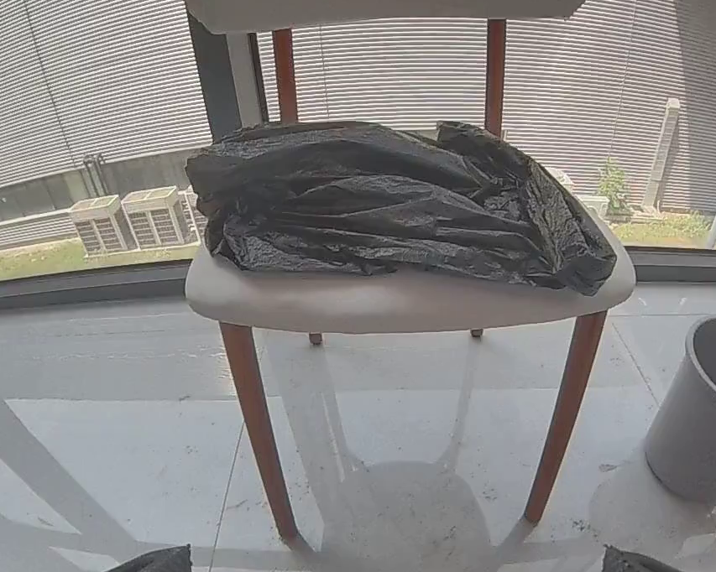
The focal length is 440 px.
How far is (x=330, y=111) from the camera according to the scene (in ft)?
3.12

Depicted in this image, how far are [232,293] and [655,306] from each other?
1.03 meters

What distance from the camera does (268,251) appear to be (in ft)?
1.16

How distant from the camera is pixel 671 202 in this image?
3.254ft

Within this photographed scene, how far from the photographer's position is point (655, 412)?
691mm

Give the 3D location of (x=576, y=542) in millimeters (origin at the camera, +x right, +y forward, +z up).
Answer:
(317, 518, -366)

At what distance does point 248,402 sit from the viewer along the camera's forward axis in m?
0.43

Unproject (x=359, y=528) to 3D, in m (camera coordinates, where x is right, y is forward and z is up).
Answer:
(0.000, 0.577, -0.354)

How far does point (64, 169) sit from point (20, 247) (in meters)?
0.34

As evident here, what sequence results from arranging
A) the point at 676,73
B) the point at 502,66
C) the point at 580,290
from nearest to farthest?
the point at 580,290, the point at 502,66, the point at 676,73

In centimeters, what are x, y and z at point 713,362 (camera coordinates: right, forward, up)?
(58.3, 57.6, -10.9)

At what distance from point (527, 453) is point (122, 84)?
3.707ft

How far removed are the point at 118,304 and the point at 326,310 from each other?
3.272 feet

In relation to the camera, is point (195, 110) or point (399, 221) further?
point (195, 110)

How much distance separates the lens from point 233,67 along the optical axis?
80.6 cm

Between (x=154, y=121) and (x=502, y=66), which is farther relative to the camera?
(x=154, y=121)

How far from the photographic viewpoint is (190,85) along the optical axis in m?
0.91

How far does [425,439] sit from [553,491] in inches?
9.01

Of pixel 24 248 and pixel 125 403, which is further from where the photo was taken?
pixel 24 248

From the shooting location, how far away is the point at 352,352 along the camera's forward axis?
89.1 cm

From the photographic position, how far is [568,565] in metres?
0.49

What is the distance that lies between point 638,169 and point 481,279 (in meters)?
0.92

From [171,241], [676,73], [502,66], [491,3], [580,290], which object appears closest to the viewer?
[580,290]
